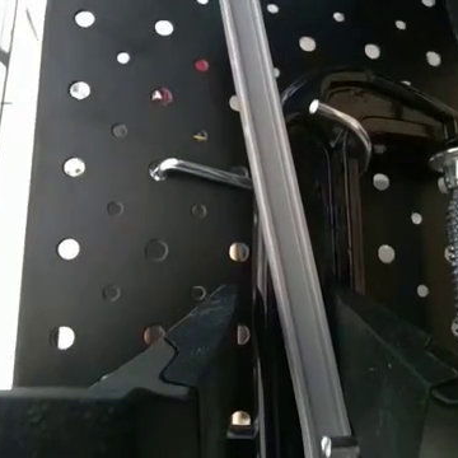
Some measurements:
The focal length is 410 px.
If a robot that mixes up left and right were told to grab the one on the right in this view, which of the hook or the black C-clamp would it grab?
The hook.

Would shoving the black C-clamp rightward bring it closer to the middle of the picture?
No.

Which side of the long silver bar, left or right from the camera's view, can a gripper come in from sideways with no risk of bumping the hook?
Right.

